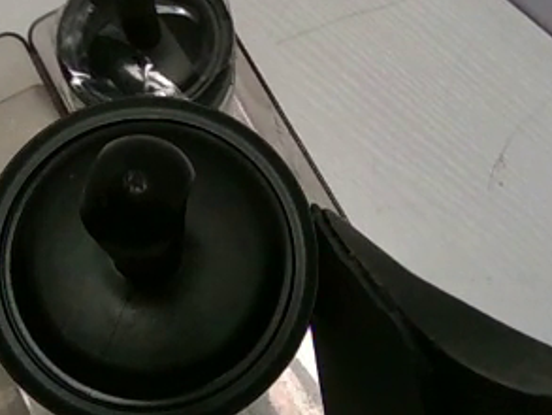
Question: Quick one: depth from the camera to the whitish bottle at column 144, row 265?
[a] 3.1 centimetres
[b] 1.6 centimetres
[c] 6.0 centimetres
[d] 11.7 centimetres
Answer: d

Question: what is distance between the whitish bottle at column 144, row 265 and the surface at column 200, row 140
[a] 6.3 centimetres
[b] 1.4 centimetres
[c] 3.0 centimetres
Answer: c

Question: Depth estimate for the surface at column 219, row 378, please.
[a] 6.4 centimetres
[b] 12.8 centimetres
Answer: b

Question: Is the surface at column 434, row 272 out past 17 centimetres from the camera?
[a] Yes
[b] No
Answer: a

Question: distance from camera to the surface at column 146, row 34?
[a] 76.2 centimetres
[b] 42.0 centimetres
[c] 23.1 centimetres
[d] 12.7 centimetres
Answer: c

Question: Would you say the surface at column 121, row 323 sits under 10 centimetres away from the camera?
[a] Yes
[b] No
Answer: b

